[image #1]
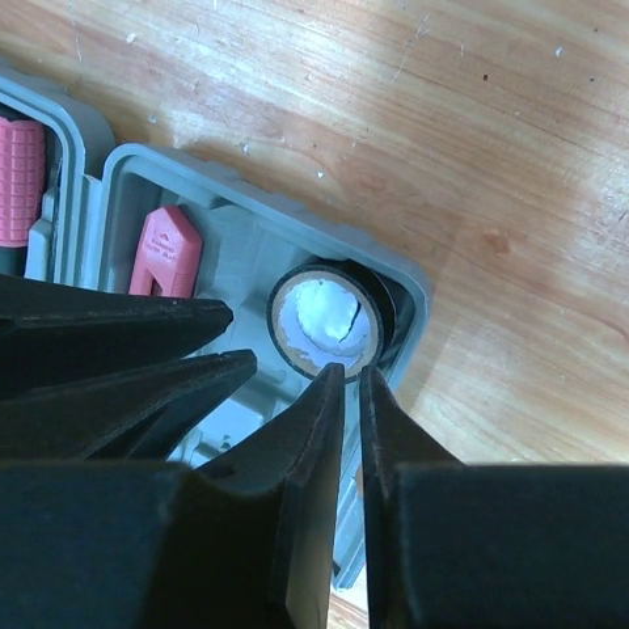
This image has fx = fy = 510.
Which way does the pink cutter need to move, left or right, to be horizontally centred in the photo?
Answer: Right.
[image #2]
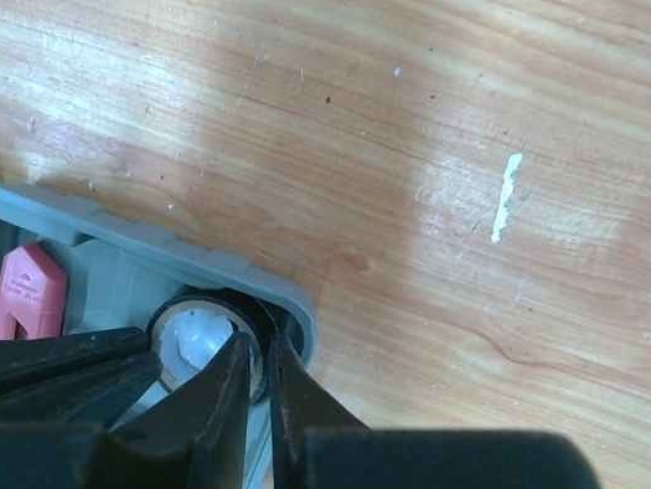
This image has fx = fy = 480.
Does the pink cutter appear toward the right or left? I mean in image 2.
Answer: Left.
